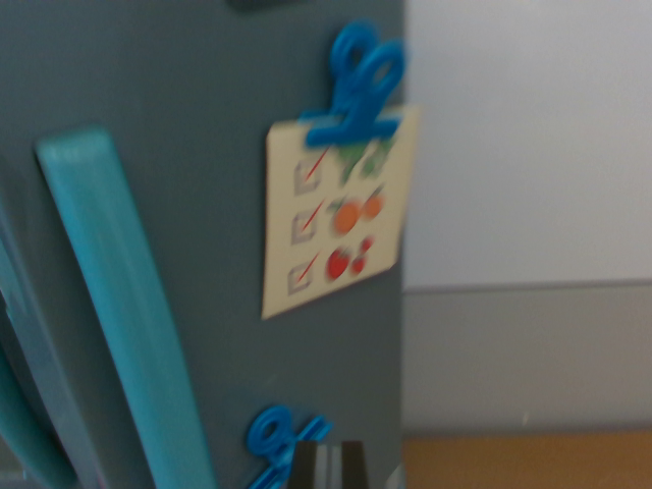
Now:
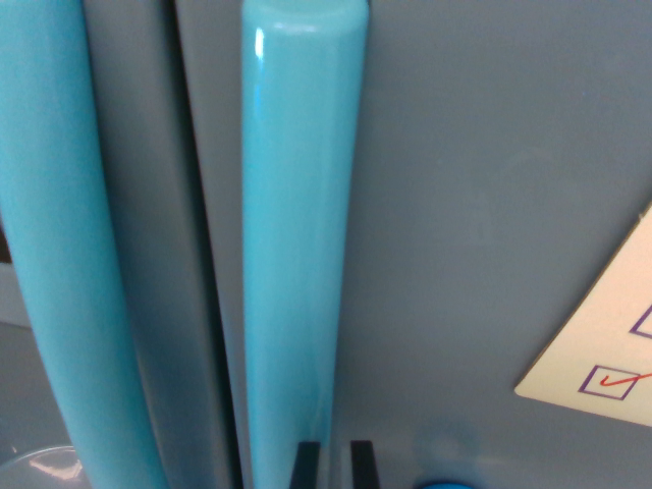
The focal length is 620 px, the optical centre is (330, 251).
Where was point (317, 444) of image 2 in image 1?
on the gripper
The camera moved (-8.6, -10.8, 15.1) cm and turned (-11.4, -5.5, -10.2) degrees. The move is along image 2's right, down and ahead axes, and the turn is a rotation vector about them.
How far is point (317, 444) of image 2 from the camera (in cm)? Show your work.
In image 1: it moves with the camera, so can't triangulate
Depth ≈ 14.5 cm
